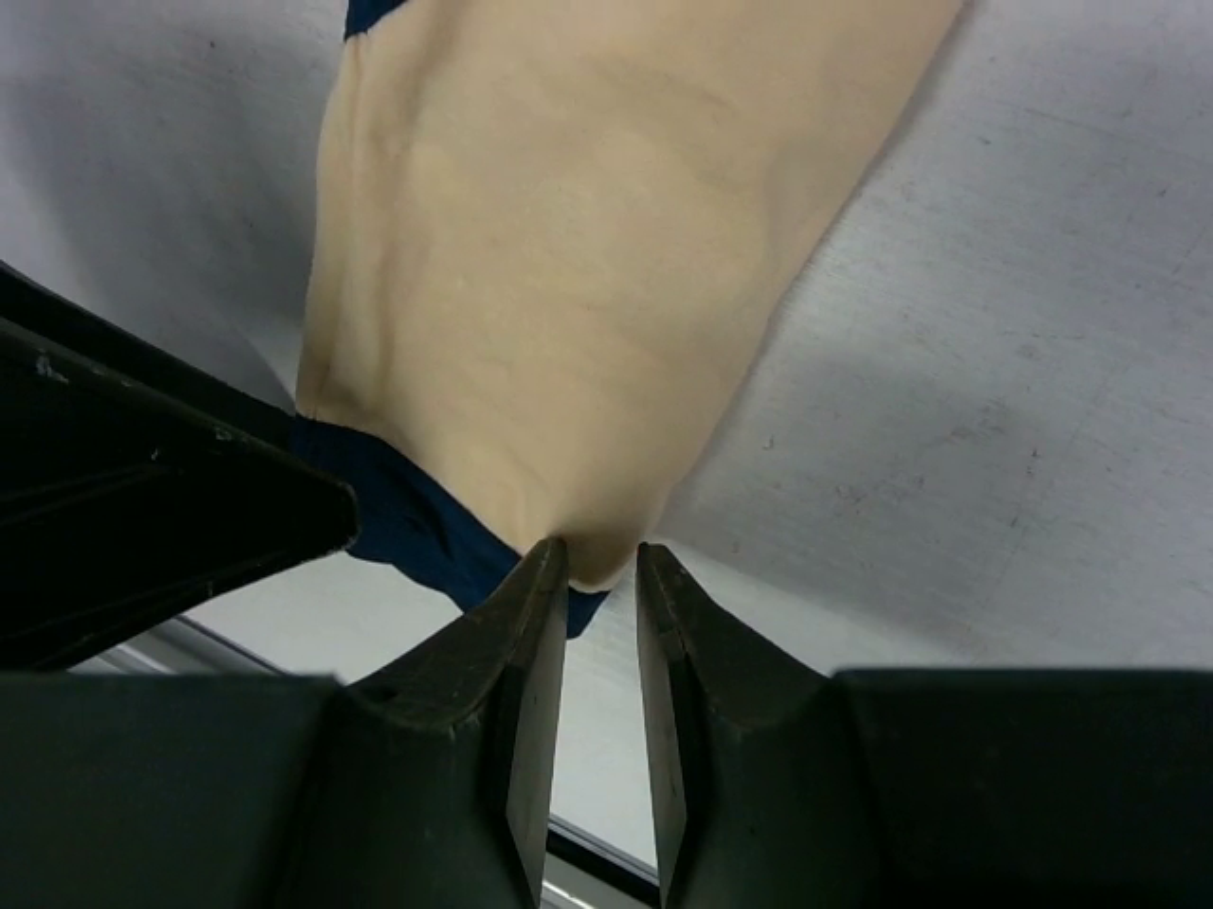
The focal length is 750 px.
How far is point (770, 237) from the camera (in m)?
0.119
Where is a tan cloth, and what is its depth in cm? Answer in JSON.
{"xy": [579, 194], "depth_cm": 12.2}
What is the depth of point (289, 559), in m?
0.137
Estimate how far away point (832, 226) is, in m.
0.121
